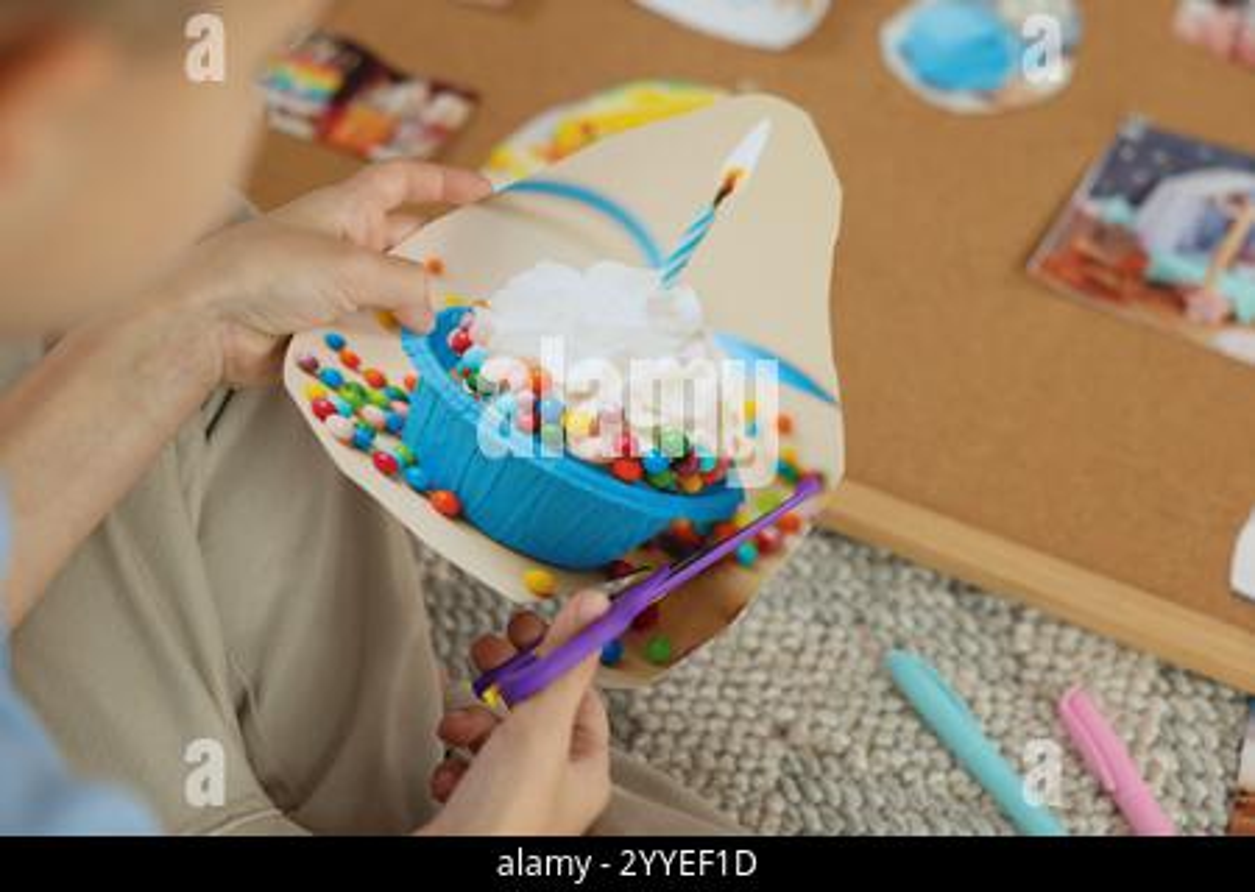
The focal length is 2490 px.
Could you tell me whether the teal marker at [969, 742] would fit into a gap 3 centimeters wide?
yes
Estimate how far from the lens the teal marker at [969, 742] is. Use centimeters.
roughly 106.2 centimeters
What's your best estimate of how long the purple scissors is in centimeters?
roughly 13.3 centimeters
